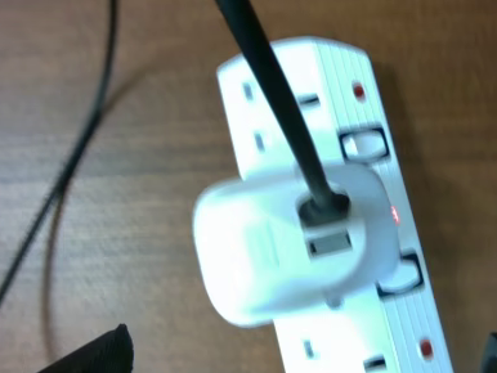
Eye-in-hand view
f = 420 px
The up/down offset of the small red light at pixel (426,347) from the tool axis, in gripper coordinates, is 5.0 cm down.
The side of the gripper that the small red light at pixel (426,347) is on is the right.
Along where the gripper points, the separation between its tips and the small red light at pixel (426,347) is 5.3 cm.
